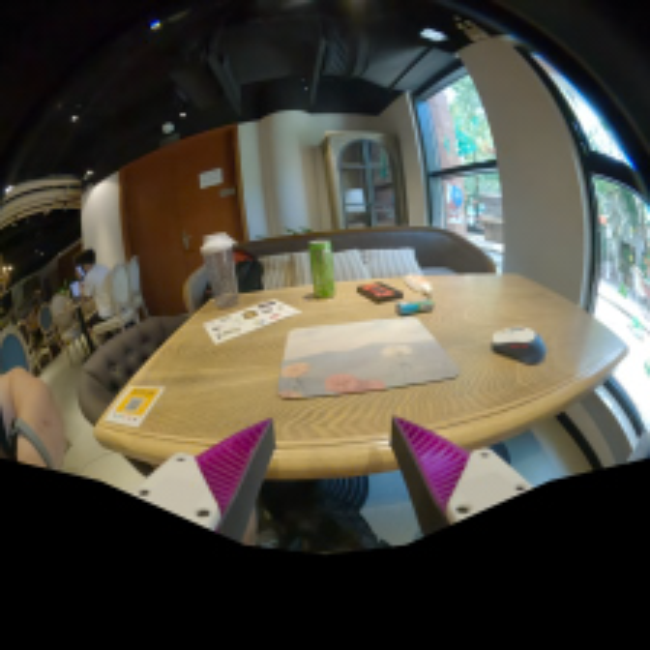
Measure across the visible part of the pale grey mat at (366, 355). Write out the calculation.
Actual size ≈ 26.4 cm
Endpoints: (282, 364), (441, 348)
Apparent size = √((441 - 282)² + (364 - 348)²) = 160 px
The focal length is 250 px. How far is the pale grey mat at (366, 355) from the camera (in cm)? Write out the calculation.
Distance from the camera = focal length × actual size / apparent size = 250 × 26.4 / 160 = 41.2 cm
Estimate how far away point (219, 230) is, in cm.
293.3
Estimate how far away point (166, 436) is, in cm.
26.0
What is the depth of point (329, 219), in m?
2.962
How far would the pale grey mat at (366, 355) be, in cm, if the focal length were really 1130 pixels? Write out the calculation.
Distance from the camera = focal length × actual size / apparent size = 1130 × 26.4 / 160 = 186.4 cm
